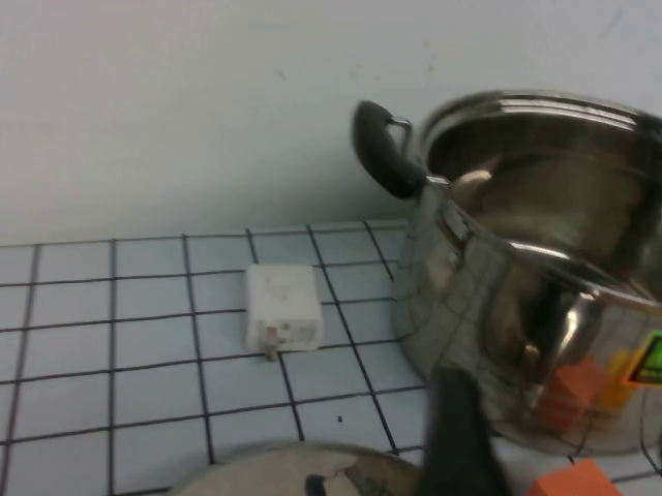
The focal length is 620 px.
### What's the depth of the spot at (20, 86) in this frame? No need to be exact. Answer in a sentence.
The distance between the lens and the spot at (20, 86) is 393 mm.

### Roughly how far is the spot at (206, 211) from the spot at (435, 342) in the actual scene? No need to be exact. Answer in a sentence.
The straight-line distance between the spot at (206, 211) and the spot at (435, 342) is 216 mm.

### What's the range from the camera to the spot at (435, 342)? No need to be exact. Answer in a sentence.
Measured from the camera, the spot at (435, 342) is 362 mm away.

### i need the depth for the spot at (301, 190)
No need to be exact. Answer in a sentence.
Measured from the camera, the spot at (301, 190) is 500 mm away.

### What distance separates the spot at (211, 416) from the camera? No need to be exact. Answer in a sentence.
The z-distance from the camera to the spot at (211, 416) is 333 mm.

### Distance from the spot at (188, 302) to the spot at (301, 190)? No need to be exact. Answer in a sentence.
The estimated distance from the spot at (188, 302) to the spot at (301, 190) is 142 mm.

